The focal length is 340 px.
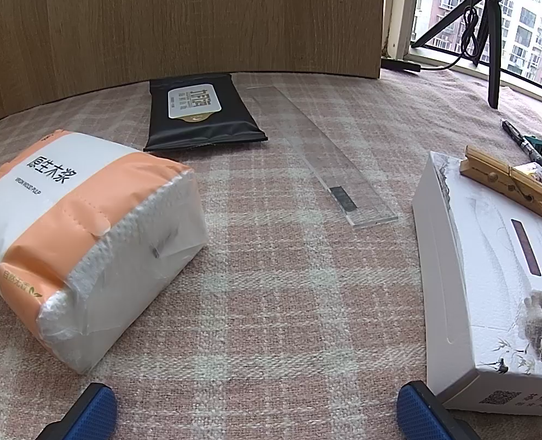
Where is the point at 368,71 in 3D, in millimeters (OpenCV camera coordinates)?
(113, -179, 358)

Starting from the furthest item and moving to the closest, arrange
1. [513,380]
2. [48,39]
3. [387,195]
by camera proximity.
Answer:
[48,39] → [387,195] → [513,380]

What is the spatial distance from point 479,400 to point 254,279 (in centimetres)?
10.5

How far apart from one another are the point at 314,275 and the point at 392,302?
0.122 feet

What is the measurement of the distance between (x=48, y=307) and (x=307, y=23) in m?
0.364

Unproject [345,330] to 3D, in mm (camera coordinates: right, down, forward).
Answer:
(31, 44, 128)

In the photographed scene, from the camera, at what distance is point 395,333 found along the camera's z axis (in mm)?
127

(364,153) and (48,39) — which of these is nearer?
(364,153)

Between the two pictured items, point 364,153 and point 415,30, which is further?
point 415,30

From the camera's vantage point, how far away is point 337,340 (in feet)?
0.410

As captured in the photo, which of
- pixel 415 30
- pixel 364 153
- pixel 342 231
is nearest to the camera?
pixel 342 231

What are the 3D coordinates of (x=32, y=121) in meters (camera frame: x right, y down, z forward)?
(-0.277, -0.134, 0.316)

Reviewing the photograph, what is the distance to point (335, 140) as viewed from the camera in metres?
0.241

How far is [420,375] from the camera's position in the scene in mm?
112

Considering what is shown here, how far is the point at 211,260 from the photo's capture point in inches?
6.08

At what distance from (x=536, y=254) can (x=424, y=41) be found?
0.477m

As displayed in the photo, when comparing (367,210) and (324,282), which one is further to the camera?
(367,210)

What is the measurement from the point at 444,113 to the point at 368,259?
0.242 m

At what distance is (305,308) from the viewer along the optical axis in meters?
0.136

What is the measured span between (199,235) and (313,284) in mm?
56

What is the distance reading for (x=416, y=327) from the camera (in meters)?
0.129

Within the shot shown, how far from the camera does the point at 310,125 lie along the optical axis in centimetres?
25.8

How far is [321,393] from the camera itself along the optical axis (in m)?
0.109
